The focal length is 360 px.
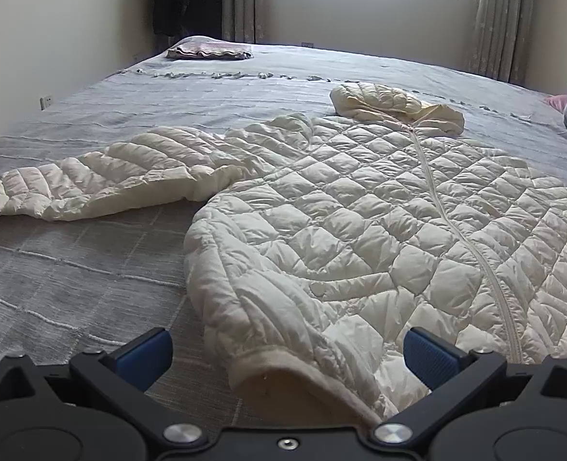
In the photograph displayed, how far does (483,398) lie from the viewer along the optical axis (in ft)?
0.239

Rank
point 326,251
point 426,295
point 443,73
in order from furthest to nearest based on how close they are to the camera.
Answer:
point 443,73
point 326,251
point 426,295

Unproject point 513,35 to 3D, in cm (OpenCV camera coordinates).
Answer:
(157.8, -137.1, 183.2)

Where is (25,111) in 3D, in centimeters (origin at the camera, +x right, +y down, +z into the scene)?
(-118.1, -56.1, 126.8)

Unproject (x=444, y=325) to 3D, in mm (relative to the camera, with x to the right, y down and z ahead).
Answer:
(104, 60, 210)

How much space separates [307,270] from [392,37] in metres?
2.495

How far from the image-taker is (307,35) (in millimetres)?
2290

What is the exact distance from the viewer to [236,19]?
215.3 centimetres

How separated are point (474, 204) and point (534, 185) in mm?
152

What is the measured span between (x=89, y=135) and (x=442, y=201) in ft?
1.811

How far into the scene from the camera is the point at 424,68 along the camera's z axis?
49.53 inches

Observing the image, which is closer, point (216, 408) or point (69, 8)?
point (216, 408)

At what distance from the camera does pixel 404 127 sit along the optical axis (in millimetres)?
466

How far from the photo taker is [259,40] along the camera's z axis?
7.384 feet

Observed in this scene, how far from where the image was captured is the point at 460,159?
0.405 m

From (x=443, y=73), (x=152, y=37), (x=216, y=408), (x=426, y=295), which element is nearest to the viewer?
(x=216, y=408)

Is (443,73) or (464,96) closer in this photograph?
(464,96)

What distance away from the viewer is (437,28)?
2071 mm

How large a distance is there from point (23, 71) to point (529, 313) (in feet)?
6.044

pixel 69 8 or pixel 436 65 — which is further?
pixel 436 65

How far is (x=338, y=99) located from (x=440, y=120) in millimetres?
171

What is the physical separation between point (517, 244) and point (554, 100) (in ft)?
4.357

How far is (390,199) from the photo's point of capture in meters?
0.331
